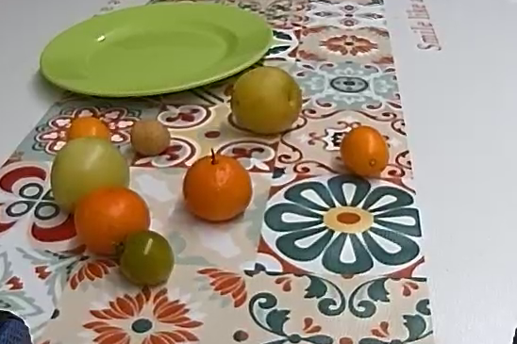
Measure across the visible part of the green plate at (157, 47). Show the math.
Physical span ≈ 21.8 cm
Edge pixels: (41, 69), (270, 28)
Span in pixels = √((270 - 41)² + (69 - 28)²) = 233 px
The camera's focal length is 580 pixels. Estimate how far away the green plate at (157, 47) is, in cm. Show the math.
Depth = focal length × physical span / span in pixels = 580 × 21.8 / 233 = 54.3 cm
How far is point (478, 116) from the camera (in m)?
0.441
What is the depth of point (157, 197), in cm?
35.9
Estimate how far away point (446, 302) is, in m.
0.279
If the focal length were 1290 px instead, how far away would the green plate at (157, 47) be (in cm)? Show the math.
Depth = focal length × physical span / span in pixels = 1290 × 21.8 / 233 = 120.7 cm
